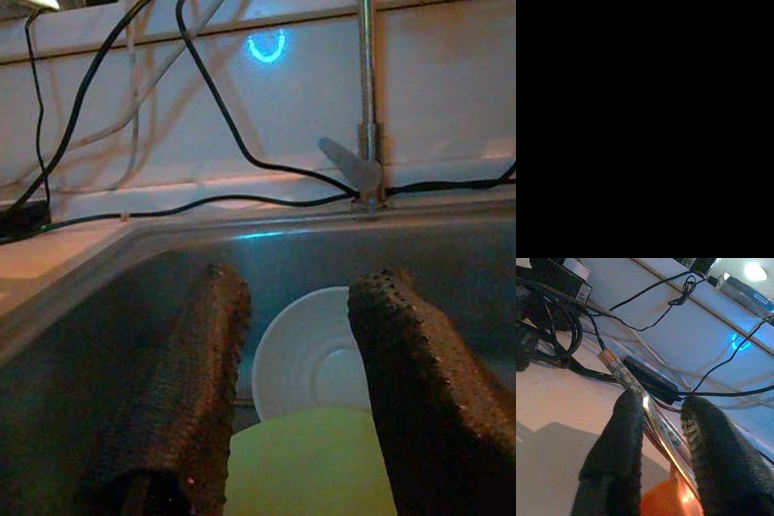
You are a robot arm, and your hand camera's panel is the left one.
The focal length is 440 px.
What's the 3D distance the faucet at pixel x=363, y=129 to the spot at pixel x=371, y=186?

roughly 6.0 cm

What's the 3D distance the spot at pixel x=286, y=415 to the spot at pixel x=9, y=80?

roughly 50.5 cm

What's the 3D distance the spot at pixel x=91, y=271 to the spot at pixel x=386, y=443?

roughly 35.4 cm

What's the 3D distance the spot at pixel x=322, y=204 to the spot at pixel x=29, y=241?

roughly 34.7 cm

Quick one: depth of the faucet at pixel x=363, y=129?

roughly 43.0 cm

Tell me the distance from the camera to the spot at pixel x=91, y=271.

roughly 38.6 cm

